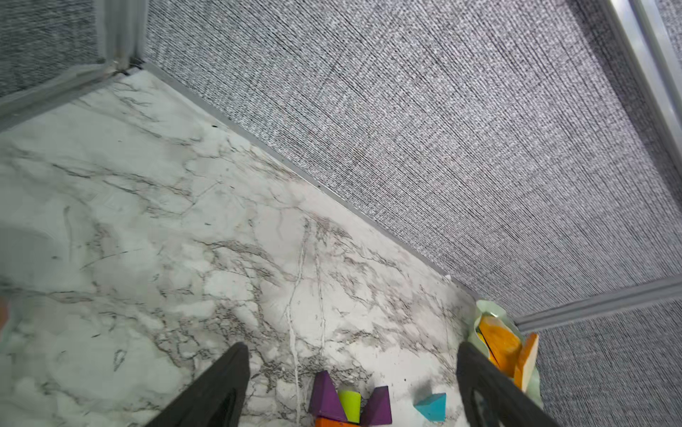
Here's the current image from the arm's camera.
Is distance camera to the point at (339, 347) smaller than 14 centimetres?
No.
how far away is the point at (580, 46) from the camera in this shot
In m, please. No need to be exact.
0.33 metres.
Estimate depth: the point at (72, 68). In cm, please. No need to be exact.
34 centimetres.
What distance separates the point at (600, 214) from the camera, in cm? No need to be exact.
49 centimetres.
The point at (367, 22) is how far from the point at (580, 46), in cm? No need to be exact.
30 centimetres.
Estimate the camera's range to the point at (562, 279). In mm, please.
631 millimetres.
